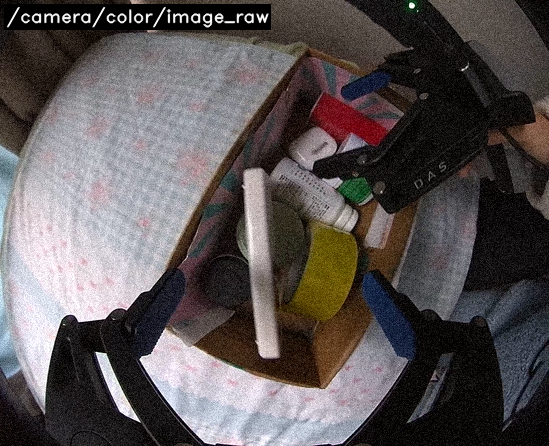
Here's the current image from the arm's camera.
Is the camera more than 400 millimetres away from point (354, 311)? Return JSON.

{"result": false}

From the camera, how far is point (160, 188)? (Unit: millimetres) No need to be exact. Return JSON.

{"result_mm": 246}

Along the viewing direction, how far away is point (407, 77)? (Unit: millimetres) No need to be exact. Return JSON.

{"result_mm": 123}

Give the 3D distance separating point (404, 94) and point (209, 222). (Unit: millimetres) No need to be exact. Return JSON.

{"result_mm": 572}

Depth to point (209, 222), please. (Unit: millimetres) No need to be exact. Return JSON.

{"result_mm": 182}

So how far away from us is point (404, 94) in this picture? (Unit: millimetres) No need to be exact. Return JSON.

{"result_mm": 425}

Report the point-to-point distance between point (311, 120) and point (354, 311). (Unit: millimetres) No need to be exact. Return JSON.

{"result_mm": 226}

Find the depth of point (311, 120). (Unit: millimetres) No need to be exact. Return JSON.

{"result_mm": 250}

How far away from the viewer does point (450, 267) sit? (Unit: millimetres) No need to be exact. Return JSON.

{"result_mm": 257}

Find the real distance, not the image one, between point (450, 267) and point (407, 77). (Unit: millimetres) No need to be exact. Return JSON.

{"result_mm": 310}

